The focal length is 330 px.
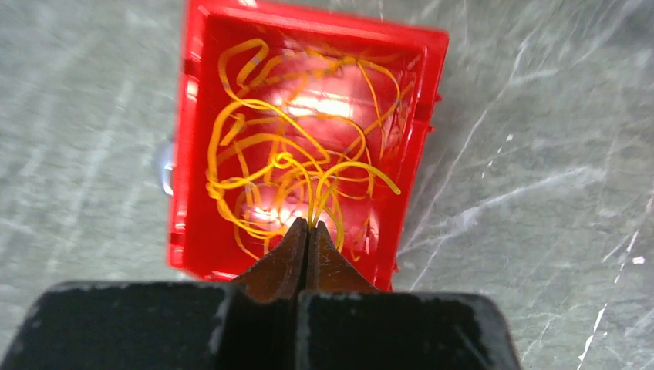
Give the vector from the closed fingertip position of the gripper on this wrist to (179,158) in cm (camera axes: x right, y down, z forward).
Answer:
(-6.8, -3.2, 1.8)

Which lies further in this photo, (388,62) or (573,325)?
(573,325)

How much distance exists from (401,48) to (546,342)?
0.249 m

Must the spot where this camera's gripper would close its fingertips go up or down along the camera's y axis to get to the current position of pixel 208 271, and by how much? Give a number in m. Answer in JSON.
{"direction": "down", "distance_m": 0.037}

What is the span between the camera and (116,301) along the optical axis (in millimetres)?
33

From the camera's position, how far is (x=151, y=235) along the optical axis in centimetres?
26.9

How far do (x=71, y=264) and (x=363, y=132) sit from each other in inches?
10.76

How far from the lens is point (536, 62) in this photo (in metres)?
0.210

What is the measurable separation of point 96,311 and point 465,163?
0.759 feet

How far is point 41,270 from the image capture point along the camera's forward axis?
0.951ft

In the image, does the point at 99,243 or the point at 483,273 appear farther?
the point at 99,243

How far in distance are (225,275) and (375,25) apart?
0.172 metres

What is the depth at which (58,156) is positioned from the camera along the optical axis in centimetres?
26.2

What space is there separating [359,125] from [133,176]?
0.179 meters

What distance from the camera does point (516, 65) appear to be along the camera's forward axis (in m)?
0.211

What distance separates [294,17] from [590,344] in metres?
0.307

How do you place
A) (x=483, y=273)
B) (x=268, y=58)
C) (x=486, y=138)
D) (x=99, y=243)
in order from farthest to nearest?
(x=99, y=243) > (x=483, y=273) > (x=486, y=138) > (x=268, y=58)

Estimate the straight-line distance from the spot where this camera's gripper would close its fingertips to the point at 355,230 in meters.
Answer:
0.095

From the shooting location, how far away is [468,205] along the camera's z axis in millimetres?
235

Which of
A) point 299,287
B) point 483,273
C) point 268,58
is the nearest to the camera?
point 299,287

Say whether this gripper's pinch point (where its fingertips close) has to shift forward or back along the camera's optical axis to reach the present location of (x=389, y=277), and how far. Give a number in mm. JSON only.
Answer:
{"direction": "forward", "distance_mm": 29}

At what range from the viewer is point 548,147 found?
0.723ft

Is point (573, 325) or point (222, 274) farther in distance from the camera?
point (573, 325)

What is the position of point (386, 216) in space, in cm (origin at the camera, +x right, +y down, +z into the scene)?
(3.3, 1.6, 18.0)

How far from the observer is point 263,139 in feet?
0.742

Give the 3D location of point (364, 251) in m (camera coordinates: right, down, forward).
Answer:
(0.027, 0.046, 0.235)

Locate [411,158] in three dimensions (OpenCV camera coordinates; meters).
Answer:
(0.040, -0.013, 0.157)
